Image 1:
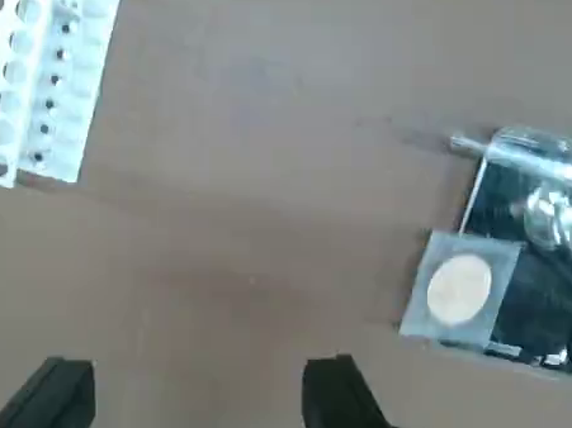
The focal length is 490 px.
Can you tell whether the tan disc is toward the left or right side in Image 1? right
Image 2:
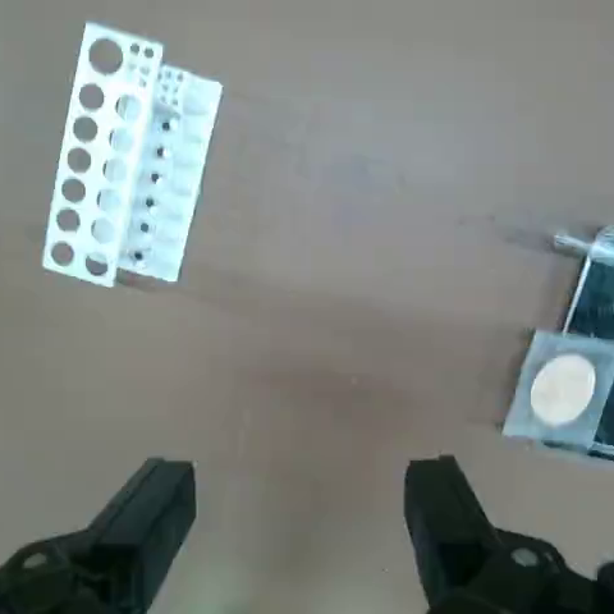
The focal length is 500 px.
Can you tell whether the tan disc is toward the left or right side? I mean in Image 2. right
